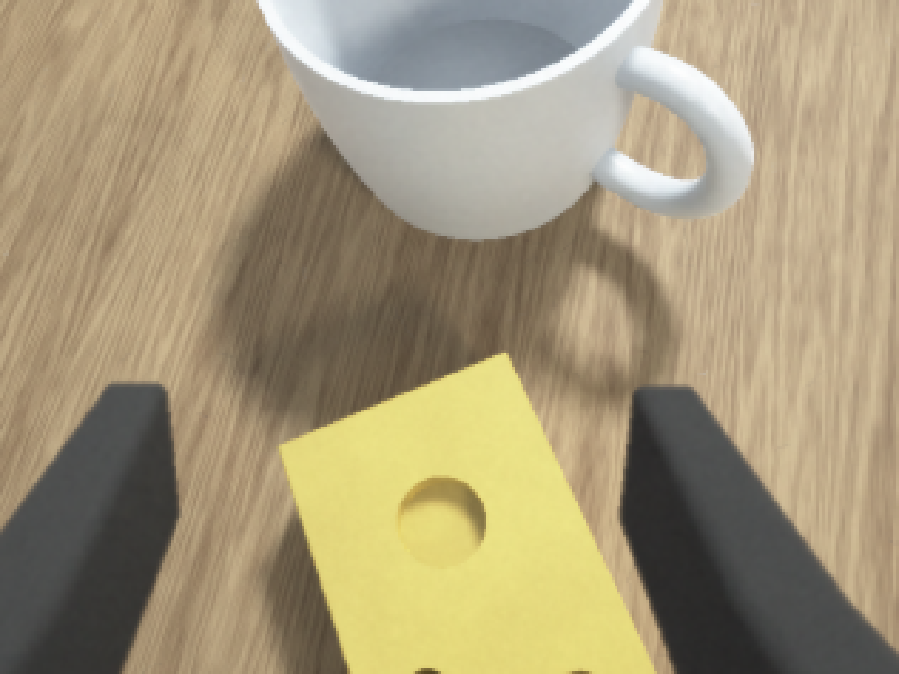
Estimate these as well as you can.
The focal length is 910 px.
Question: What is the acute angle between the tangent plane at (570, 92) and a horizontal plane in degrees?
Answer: ~89 deg

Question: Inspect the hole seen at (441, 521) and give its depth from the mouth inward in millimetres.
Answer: ~7 millimeters

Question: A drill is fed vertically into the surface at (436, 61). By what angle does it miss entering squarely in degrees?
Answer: ~0 deg

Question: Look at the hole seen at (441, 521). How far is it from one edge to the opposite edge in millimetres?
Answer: ~20 millimeters

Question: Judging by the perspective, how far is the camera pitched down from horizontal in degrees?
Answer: ~68 deg

